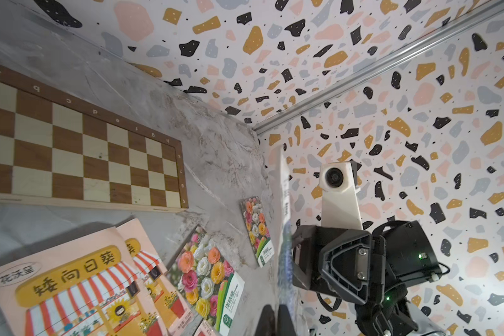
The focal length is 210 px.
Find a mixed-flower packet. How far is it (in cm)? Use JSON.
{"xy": [209, 284], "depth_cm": 39.3}
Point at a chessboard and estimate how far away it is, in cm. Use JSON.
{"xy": [65, 153], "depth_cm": 22.7}
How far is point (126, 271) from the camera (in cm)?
26.7
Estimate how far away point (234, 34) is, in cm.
41.5
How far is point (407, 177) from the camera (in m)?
0.685
